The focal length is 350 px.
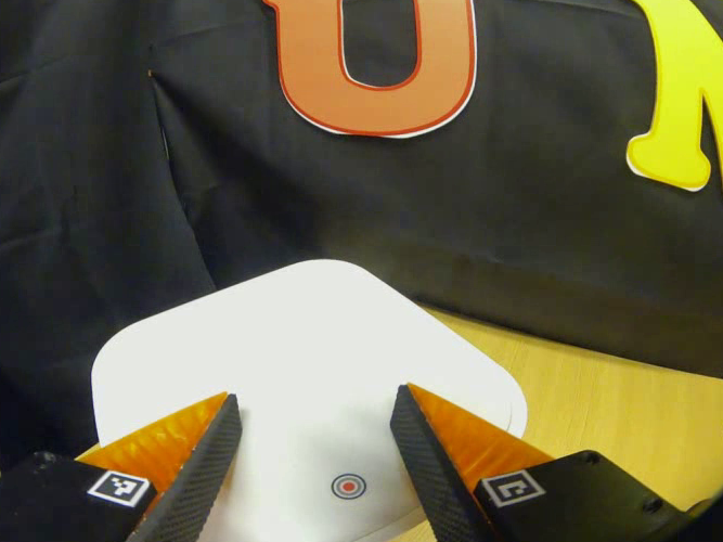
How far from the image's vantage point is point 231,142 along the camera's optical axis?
47.9 cm

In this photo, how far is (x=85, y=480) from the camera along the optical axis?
0.05m

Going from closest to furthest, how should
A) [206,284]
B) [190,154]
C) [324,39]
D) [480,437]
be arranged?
[480,437] → [324,39] → [190,154] → [206,284]

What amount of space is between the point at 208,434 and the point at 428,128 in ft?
1.23

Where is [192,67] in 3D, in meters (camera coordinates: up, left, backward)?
(0.366, 0.257, -0.410)

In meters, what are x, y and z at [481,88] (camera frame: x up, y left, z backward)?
(0.211, -0.130, -0.298)

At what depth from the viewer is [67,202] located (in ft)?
1.44

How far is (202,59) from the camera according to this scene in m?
0.40

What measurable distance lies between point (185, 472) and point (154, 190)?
635 millimetres

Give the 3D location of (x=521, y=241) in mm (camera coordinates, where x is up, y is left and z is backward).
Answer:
(39, -193, -384)

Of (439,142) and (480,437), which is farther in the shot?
(439,142)

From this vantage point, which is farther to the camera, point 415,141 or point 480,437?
point 415,141

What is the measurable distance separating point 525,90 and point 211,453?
0.40 meters

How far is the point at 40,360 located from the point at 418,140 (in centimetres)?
86.2

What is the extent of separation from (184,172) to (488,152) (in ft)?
1.67

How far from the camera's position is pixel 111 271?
0.56m

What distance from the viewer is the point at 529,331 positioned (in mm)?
492

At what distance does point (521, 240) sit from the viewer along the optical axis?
15.08 inches

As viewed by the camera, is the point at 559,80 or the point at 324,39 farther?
the point at 324,39

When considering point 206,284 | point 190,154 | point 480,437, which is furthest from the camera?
point 206,284

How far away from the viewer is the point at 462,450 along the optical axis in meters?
0.10

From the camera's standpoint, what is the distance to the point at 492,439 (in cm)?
10.5

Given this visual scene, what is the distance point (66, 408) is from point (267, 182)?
0.80 meters
